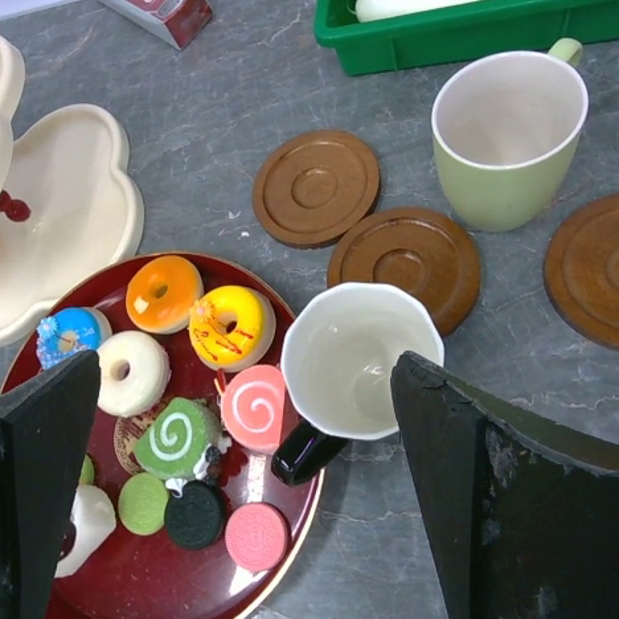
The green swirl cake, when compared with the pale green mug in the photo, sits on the left.
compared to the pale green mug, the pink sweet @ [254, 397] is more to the left in this shot.
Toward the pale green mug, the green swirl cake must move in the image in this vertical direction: up.
